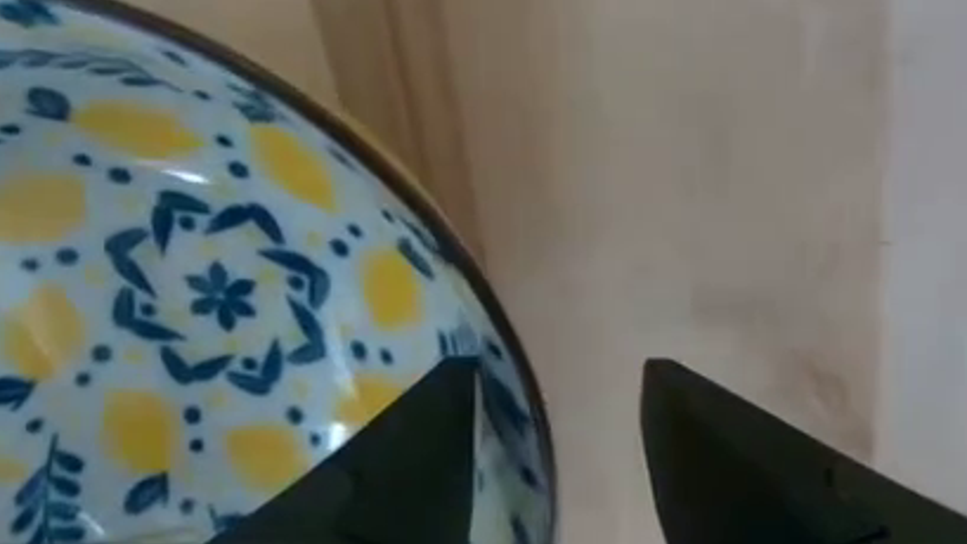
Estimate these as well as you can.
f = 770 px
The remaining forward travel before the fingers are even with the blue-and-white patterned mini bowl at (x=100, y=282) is 2.6 cm.
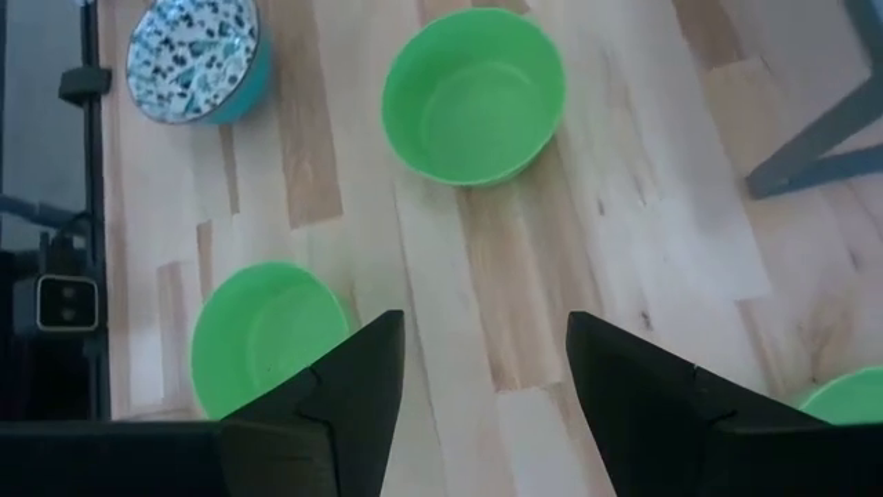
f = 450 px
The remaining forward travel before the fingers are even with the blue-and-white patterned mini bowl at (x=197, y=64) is 31.6 cm.
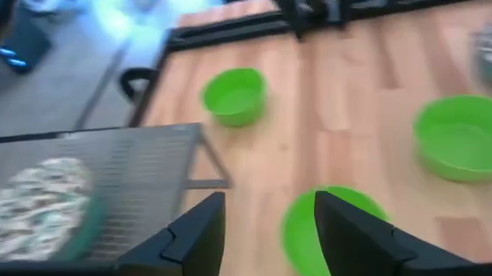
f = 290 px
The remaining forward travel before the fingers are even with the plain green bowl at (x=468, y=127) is 28.4 cm.
